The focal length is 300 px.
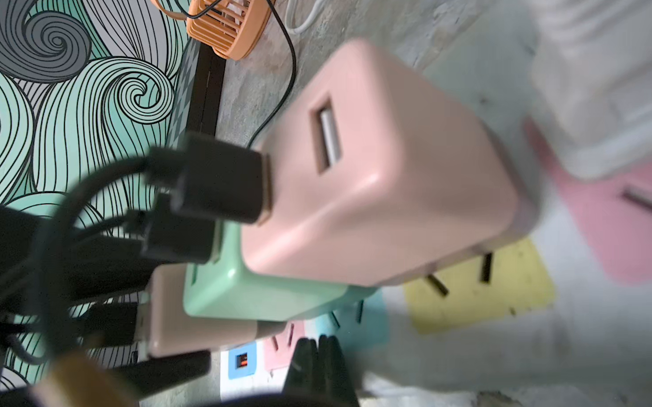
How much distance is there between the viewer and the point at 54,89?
0.484 meters

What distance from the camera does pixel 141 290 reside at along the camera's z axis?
0.118 meters

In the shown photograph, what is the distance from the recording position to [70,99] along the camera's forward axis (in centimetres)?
49.7

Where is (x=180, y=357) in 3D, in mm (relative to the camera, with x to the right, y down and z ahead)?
(-54, 52, 111)

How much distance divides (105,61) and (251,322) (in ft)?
2.069

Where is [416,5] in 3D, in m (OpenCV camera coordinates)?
(0.044, -0.091, 0.143)

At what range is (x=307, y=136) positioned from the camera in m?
0.066

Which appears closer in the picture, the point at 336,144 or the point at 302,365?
the point at 336,144

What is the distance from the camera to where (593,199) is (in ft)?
0.225

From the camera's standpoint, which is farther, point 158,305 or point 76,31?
point 76,31

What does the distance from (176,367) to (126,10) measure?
0.681m

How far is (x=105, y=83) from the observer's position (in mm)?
528

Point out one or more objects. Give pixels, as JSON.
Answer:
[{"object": "blue socket", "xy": [359, 325]}]

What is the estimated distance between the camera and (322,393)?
7.9cm

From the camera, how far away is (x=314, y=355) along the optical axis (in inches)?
3.55

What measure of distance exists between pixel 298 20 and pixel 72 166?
0.507 metres

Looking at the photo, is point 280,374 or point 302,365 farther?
point 280,374

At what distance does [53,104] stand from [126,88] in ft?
0.387
